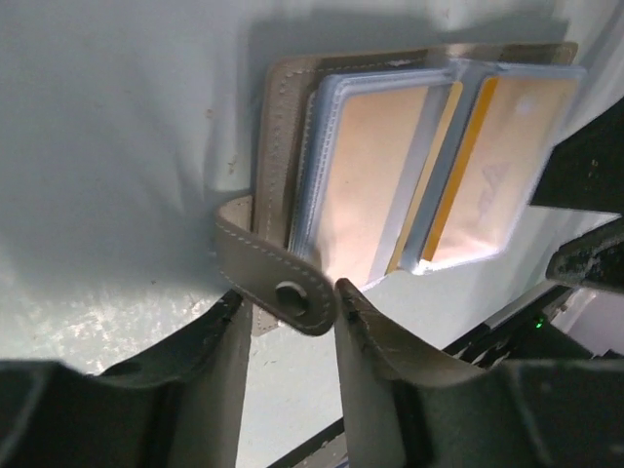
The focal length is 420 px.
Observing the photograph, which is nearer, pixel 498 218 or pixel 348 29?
pixel 348 29

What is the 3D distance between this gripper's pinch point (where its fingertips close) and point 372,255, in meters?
0.038

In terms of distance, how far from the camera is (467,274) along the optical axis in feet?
0.943

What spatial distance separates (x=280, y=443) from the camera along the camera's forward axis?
0.252 meters

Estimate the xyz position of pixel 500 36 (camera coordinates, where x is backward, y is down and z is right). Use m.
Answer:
(-0.162, -0.075, 0.072)

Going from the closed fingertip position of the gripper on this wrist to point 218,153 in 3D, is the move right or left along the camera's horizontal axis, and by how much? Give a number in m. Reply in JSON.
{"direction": "left", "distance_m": 0.018}

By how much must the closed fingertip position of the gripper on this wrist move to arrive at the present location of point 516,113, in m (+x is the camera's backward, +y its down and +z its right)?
(-0.022, -0.068, 0.089)

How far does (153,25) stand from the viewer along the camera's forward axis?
85 mm

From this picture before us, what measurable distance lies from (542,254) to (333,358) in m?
0.242

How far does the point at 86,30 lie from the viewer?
79 millimetres

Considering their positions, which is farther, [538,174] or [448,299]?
[448,299]

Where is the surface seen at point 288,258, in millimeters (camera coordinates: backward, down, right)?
(-115, 7, -7)

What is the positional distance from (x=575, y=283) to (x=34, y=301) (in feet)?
0.587

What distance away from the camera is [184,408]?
6.2cm

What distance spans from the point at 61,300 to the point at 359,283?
0.108m

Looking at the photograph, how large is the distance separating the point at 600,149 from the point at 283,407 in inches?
8.34

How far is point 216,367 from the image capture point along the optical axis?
86 millimetres

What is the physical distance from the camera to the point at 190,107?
10.0 centimetres

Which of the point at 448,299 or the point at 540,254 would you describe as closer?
the point at 448,299

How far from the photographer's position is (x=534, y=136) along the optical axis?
192mm

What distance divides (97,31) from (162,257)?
0.062 m

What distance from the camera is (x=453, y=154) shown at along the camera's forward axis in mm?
162

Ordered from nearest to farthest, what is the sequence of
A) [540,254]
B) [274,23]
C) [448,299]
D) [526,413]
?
1. [526,413]
2. [274,23]
3. [448,299]
4. [540,254]

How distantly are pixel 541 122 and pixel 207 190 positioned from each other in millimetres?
154

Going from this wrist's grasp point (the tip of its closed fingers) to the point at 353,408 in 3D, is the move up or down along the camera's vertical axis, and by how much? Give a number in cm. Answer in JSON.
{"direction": "down", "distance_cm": 2.3}

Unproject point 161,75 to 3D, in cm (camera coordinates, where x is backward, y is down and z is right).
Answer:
(-9.2, -3.5, -3.4)

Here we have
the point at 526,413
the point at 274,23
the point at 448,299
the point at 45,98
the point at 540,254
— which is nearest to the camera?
the point at 526,413
